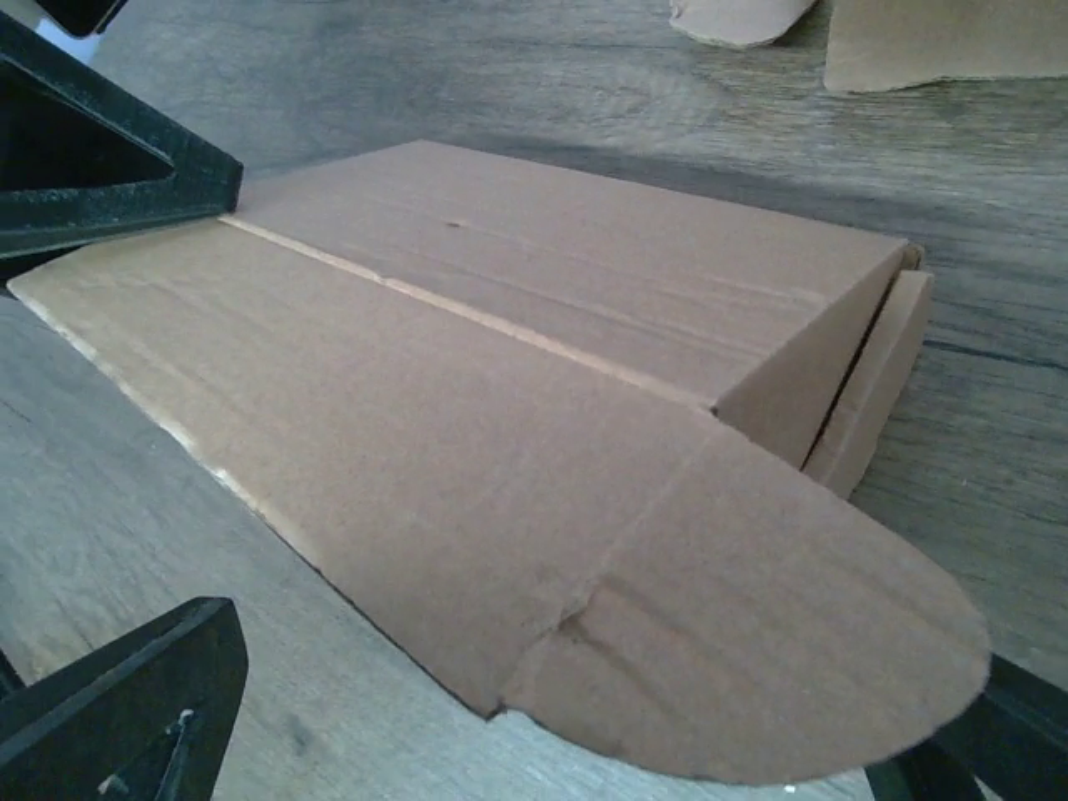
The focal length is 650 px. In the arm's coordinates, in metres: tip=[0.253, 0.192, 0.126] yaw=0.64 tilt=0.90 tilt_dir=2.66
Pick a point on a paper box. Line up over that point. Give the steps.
Paper box: pixel (528, 399)
Going straight down, the gripper lands at: (541, 635)
Gap right in the picture: about 0.001 m
Gap up in the picture: about 0.034 m
Picture right, in the arm's axes = (cos(yaw), sin(yaw)) = (cos(0.64), sin(0.64)) = (0.802, 0.597)
Picture up, in the arm's axes = (-sin(yaw), cos(yaw)) = (-0.597, 0.802)
Move = gap right * picture right + gap up * picture up = 0.001 * (0.802, 0.597) + 0.034 * (-0.597, 0.802) = (-0.019, 0.028) m
Target = tip + move = (0.253, 0.192) + (-0.019, 0.028) = (0.234, 0.220) m
Distance to move = sqrt((-0.019)^2 + 0.028^2) = 0.034 m
Already lined up (within 0.02 m)? 0.034 >= 0.02, so no
